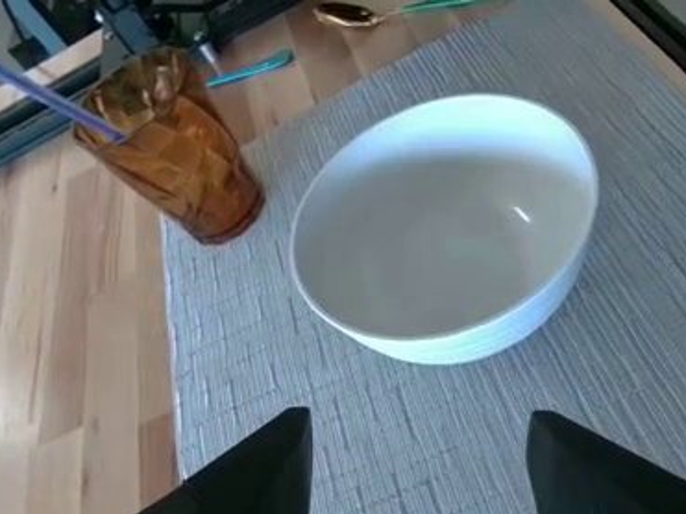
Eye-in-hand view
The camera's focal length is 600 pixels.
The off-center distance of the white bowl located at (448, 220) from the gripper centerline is 1.3 in right.
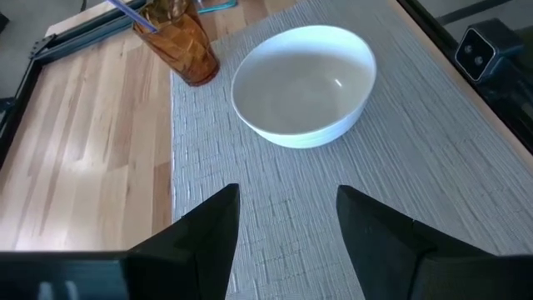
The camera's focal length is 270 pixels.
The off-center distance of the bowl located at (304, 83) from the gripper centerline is 1.4 in right.
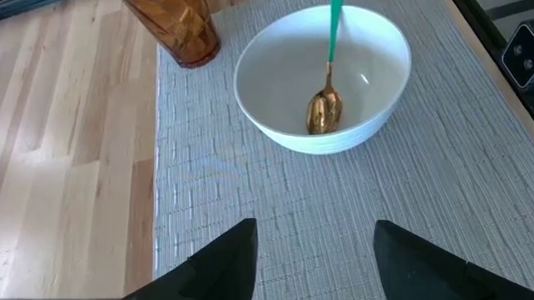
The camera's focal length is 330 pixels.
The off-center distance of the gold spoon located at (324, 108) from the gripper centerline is 0.8 in right.
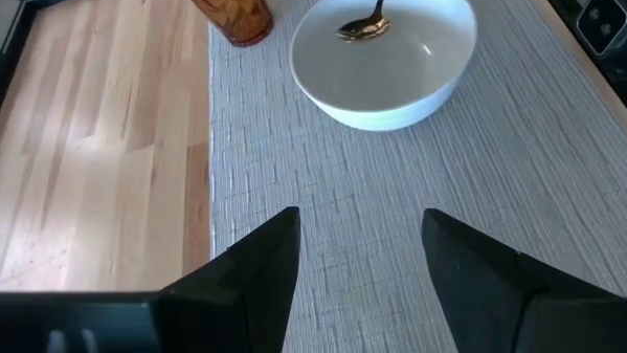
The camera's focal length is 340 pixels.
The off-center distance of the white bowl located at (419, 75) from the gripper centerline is 2.8 in right.
